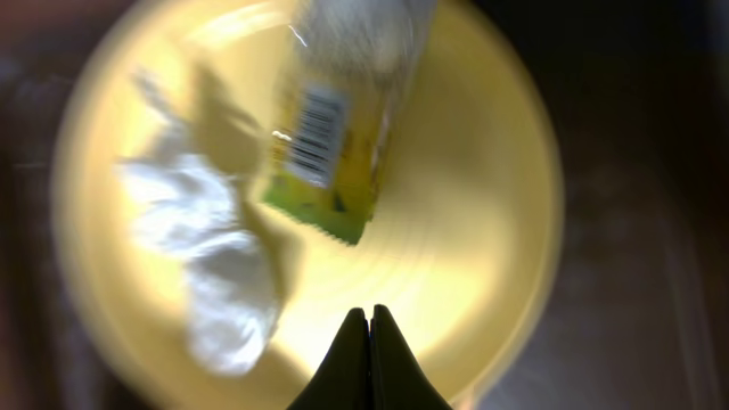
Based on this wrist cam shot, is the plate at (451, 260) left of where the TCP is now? no
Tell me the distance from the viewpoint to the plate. 14.9 cm from the camera.
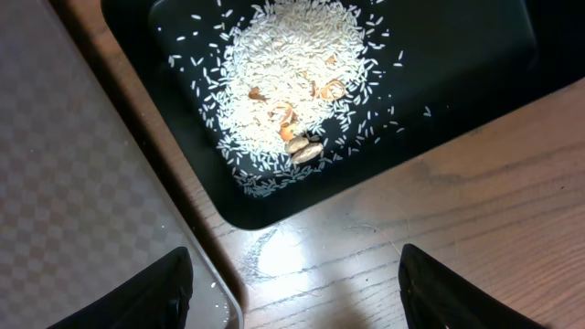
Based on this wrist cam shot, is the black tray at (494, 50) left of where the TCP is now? no
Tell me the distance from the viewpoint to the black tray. 21.7 cm from the camera.
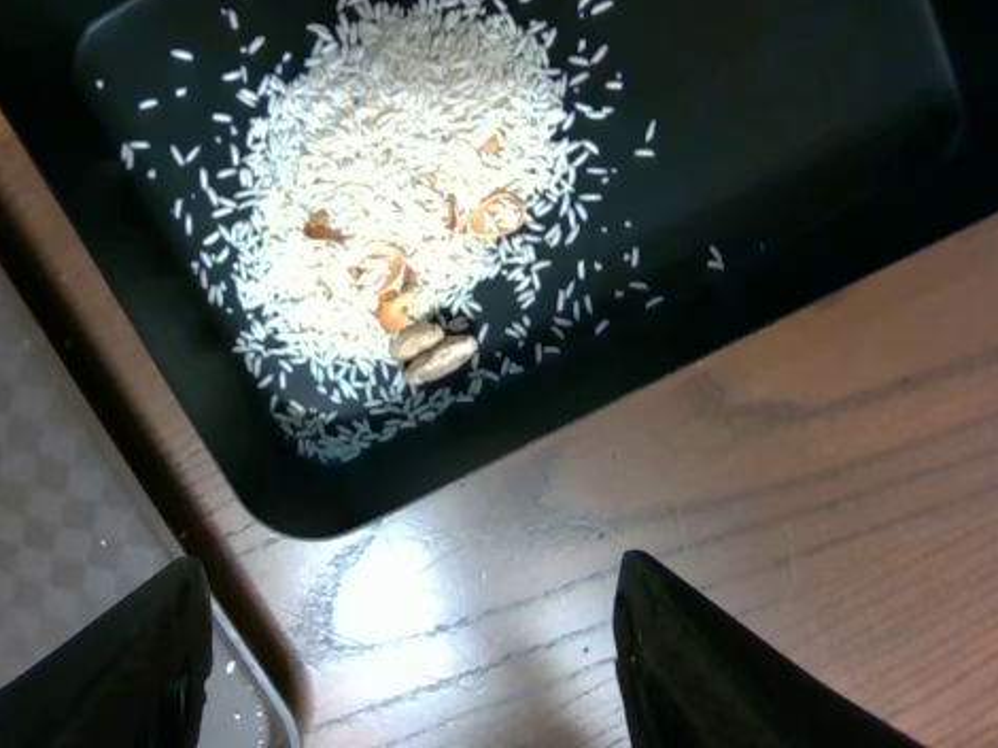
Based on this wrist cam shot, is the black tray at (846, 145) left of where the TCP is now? no
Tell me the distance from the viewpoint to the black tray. 22.2 cm from the camera.
